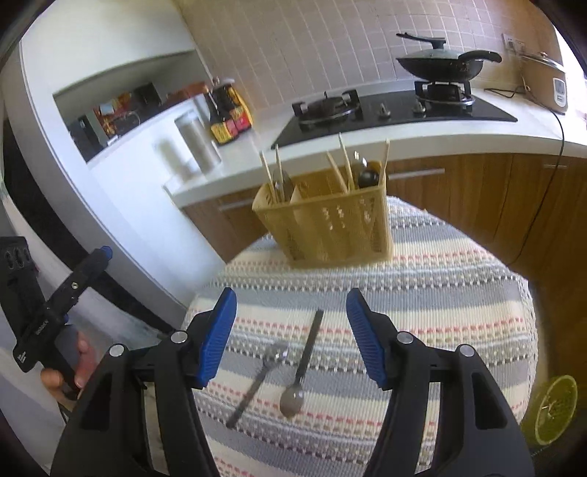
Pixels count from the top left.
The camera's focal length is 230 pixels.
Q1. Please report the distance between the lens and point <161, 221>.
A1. 601 mm

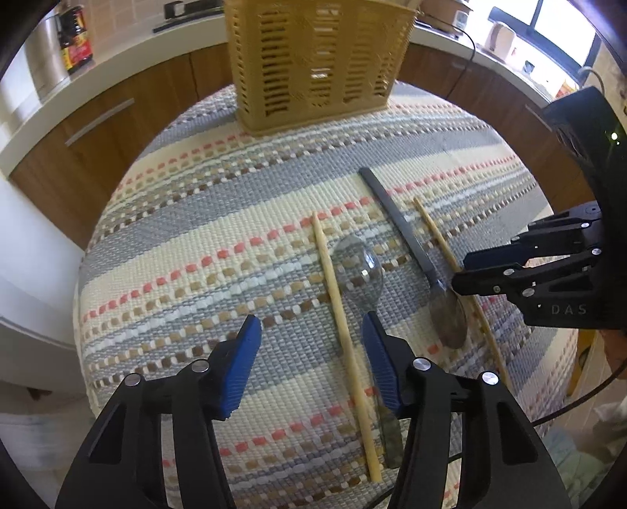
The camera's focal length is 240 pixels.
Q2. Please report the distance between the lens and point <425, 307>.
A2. 157 mm

